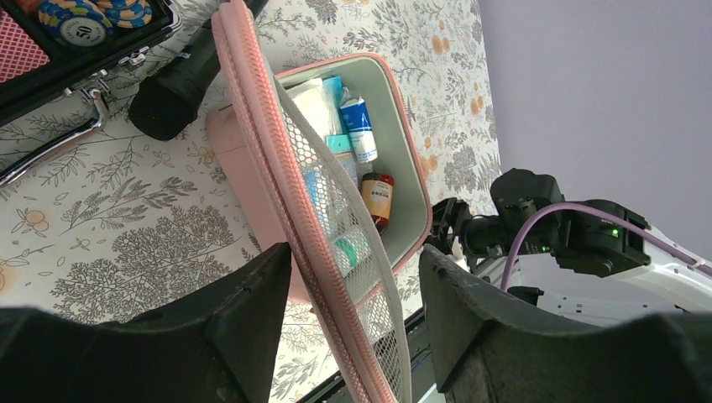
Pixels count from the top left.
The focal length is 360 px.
> If the camera may only move in a straight line, which of the medicine kit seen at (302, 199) or the bottle seen at (377, 182) is the shorter trip to bump?
A. the bottle B. the medicine kit
B
> First claim: the bottle seen at (377, 182) is nearer the camera than the medicine kit. Second claim: the medicine kit is nearer the camera than the bottle seen at (377, 182). Which is true, the first claim or the second claim?
A. the second claim B. the first claim
A
